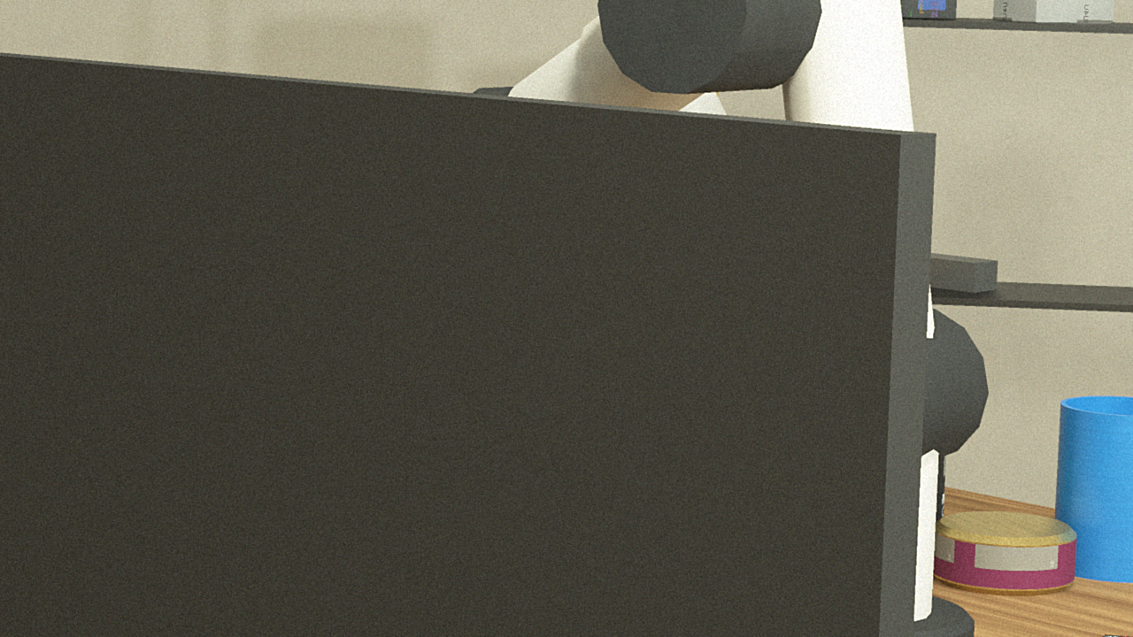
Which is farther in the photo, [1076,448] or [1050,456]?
[1050,456]

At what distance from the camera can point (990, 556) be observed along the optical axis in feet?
5.433

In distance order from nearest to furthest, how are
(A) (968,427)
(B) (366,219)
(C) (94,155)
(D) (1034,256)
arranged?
(B) (366,219)
(C) (94,155)
(A) (968,427)
(D) (1034,256)

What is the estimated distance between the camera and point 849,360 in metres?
1.031

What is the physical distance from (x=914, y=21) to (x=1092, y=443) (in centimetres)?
102.2

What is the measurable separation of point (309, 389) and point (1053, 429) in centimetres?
363.0

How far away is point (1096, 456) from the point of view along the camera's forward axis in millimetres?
1701

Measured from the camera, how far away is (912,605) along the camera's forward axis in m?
1.042

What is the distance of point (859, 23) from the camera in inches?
55.58

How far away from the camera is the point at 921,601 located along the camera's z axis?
1446mm

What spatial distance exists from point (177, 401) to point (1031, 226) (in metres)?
3.531

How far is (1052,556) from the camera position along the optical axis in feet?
5.448

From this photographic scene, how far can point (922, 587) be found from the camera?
1.445 meters

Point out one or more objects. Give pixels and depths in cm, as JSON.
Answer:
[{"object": "can", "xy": [1004, 553], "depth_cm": 165.4}]

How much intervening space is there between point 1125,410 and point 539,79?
0.501 meters

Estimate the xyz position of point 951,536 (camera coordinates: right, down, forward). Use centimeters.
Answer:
(22.7, 12.9, 167.1)

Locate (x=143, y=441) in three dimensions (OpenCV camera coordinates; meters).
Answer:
(-0.202, 0.059, 1.353)

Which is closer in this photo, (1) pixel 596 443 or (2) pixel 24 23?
(1) pixel 596 443
